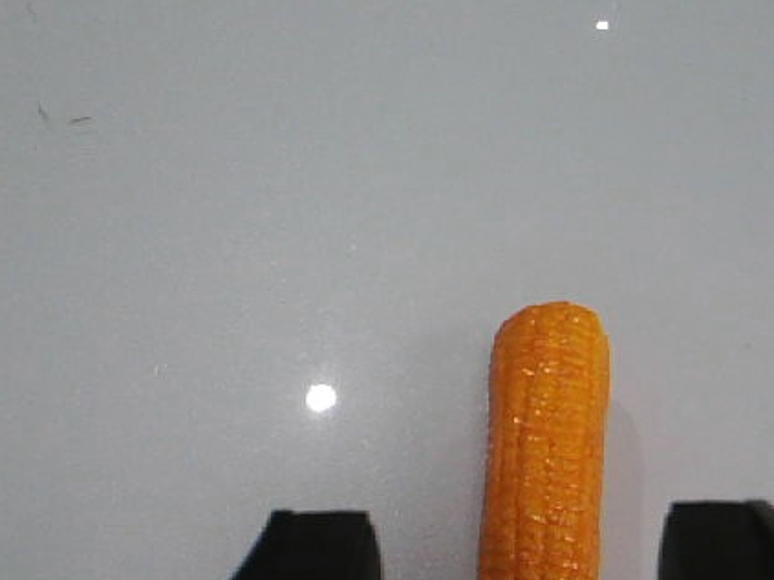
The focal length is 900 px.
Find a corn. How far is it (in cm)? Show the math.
Location: (551, 354)
Endpoints: (484, 497), (600, 504)
Size in pixels = sqrt((600 - 484)^2 + (504 - 497)^2) = 116 px
True size: about 3.7 cm
Distance = focal length * true size / size in pixels = 900 * 3.7 / 116 = 28.7 cm
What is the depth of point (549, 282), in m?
0.386
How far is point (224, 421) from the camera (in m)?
0.354
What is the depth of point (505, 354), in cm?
31.7
